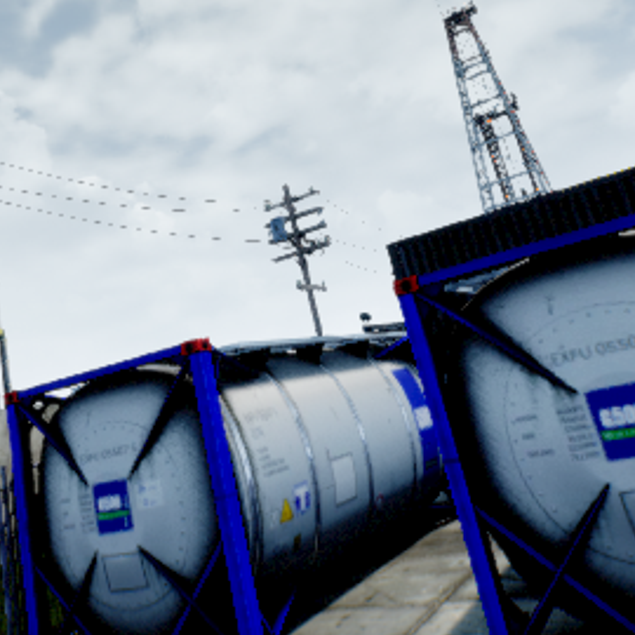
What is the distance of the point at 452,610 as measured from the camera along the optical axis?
8.38 m

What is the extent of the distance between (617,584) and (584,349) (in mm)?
1676

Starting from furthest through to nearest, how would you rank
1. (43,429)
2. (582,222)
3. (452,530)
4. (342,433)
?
(582,222) > (452,530) > (342,433) > (43,429)

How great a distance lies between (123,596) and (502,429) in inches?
172

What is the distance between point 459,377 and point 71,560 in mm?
4823

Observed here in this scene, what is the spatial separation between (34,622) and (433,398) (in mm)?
5323

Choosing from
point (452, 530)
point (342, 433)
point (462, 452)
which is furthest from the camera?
point (452, 530)

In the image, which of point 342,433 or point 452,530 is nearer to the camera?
point 342,433

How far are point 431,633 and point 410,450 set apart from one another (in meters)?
4.32

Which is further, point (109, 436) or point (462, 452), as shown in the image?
point (109, 436)

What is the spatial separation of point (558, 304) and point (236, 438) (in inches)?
141

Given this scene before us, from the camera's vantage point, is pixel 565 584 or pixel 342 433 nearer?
pixel 565 584

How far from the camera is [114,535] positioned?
27.3 feet

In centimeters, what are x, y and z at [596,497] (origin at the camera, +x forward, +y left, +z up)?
(621, -201, -124)

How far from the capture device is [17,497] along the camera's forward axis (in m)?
9.00

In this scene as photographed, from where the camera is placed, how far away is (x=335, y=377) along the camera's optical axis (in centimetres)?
1088

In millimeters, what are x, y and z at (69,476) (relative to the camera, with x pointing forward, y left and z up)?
(8688, 2800, -1716)

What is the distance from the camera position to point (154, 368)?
8499 mm

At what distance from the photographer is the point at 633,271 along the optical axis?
613 cm

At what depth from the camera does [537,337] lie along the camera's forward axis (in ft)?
21.0

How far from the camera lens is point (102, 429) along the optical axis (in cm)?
851

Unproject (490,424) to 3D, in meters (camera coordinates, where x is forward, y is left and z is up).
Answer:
(6.65, -1.37, -0.80)

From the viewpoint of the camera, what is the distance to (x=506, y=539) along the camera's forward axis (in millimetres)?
6719
